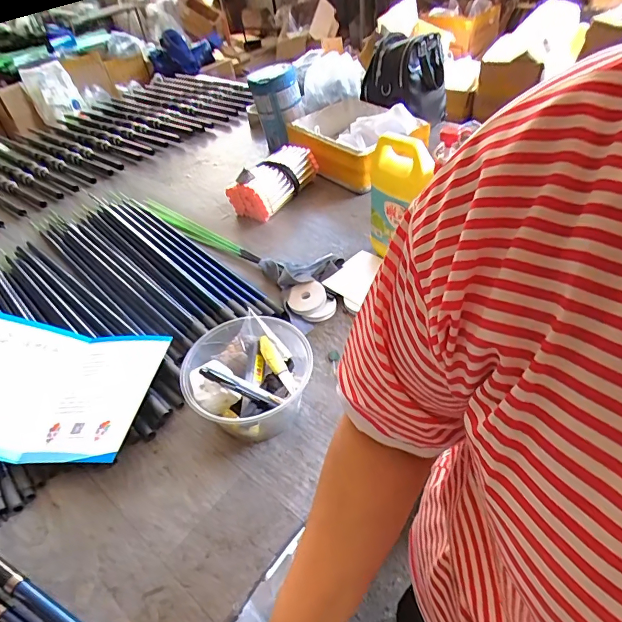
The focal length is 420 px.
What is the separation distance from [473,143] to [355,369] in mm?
191

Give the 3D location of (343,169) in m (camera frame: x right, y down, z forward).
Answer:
(0.079, -0.344, 1.018)

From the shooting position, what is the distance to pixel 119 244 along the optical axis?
890 millimetres

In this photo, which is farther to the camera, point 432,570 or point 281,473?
point 281,473

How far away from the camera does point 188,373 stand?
21.13 inches

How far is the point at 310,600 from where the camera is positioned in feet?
1.148

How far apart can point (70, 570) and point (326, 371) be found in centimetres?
38.6

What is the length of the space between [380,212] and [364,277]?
12.4cm

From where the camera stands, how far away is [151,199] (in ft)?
3.573

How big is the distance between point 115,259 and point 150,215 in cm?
19.4

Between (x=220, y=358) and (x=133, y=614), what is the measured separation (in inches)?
11.79

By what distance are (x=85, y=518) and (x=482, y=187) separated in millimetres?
563

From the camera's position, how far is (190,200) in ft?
3.535

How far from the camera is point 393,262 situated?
11.23 inches

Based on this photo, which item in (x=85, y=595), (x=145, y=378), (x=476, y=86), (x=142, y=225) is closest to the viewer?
(x=85, y=595)

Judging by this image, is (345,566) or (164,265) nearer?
(345,566)

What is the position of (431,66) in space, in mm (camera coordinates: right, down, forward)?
(318, -644, 1104)

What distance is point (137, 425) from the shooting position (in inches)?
22.48

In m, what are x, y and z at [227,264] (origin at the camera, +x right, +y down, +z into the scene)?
(-0.168, -0.094, 0.841)

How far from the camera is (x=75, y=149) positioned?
1371mm

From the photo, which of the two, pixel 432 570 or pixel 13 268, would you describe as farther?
pixel 13 268

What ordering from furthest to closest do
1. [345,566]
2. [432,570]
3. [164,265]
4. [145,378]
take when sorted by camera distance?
[164,265], [145,378], [432,570], [345,566]

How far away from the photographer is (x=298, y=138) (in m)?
1.040
